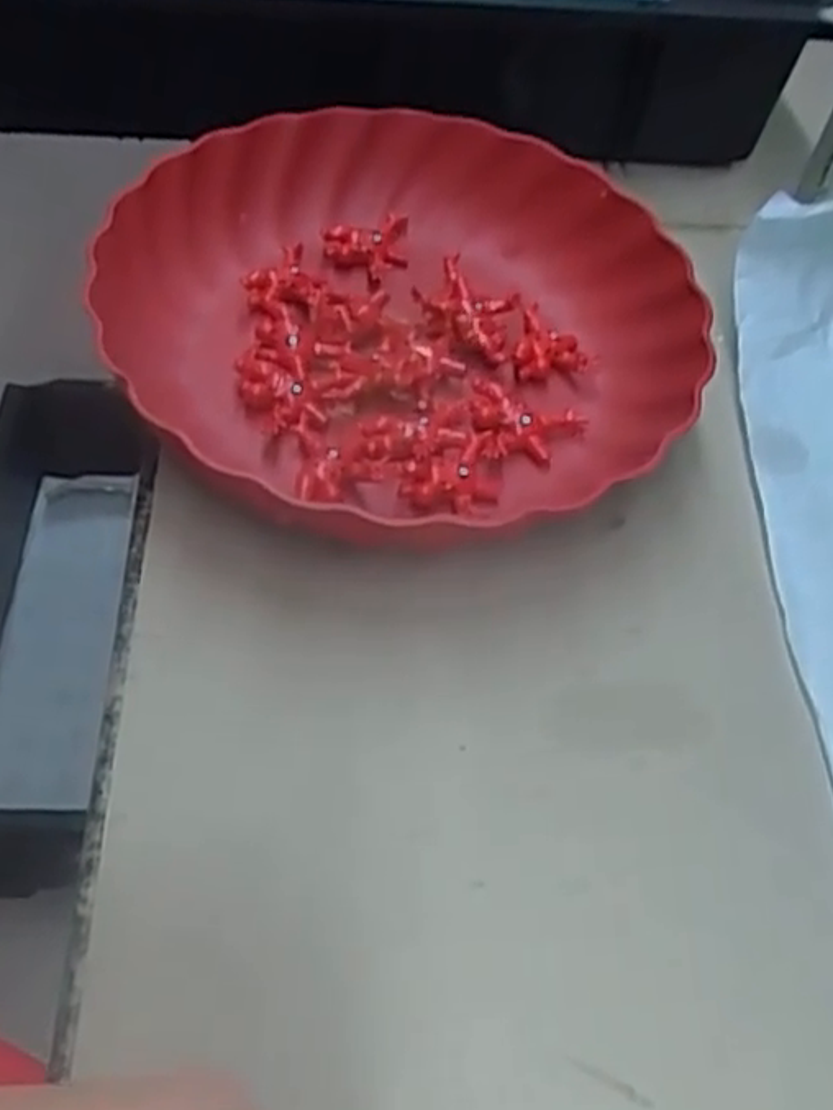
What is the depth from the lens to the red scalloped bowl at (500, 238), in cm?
45.2
